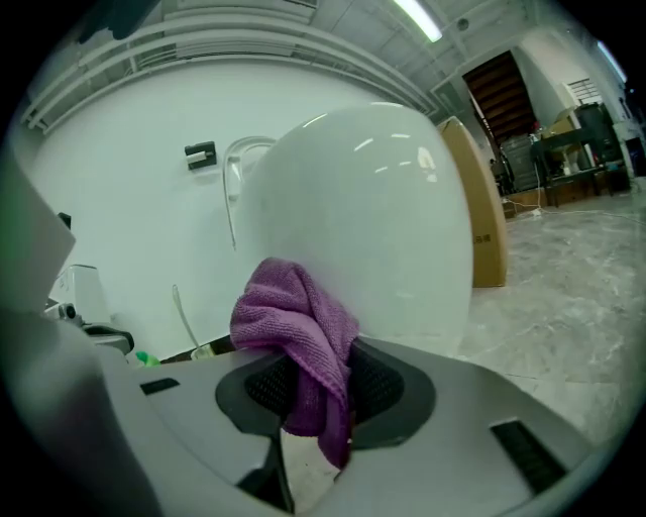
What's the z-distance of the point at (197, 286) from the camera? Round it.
About 61 centimetres
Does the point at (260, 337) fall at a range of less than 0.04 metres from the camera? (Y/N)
N
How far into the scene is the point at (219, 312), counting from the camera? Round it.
About 64 centimetres
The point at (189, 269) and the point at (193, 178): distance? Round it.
About 51 centimetres
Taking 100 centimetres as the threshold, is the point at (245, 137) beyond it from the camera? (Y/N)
N
